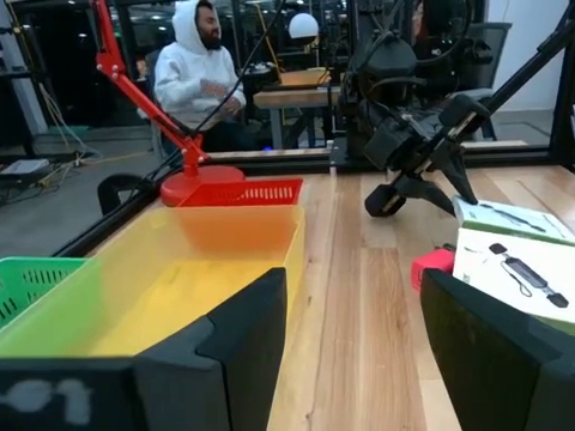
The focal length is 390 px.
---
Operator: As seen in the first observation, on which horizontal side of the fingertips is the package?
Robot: right
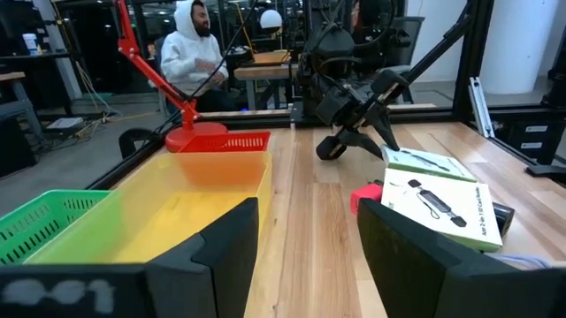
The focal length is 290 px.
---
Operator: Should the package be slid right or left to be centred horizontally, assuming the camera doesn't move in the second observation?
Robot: left
